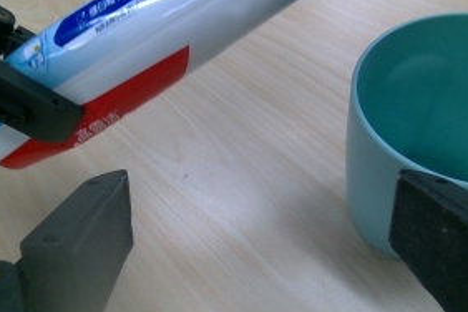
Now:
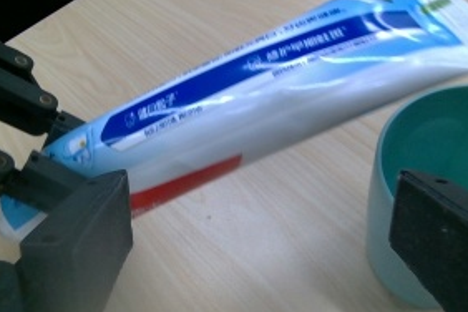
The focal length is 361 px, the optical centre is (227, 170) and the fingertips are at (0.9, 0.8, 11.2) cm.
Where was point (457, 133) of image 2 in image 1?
[440, 71]
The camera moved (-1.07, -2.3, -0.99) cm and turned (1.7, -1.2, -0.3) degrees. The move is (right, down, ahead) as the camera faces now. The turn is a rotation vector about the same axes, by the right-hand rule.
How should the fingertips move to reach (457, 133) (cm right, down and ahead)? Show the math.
Match in image 1: (440, 71)
Lens distortion: small
With the camera's turn undone = (440, 71) rotated by (-1.7, 1.2, 0.3) degrees = (449, 82)
Disparity in y = 82 - 133 = -51 px
Pixels from centre = 82 - 170 = -88 px
Depth = (focal length * move down - pixels from centre * move ahead) / disparity = (361 * (-2.3) - (-88) * (-0.99)) / (-51) = (-830.3 - 87.12) / (-51) = -917.42 / (-51) = 18.0 cm
Right of the camera = (x - centre x) * depth / focal length = (457 - 227) * 18.0 / 361 = 11.5 cm
Down from the camera = (y - centre y) * depth / focal length = (133 - 170) * 18.0 / 361 = -1.8 cm
Offset = (right, down, depth) - fingertips = (11.5, -1.8, 18.0) - (0.9, 0.8, 11.2) = (10.6, -2.6, 6.8) cm
Between the fingers? no
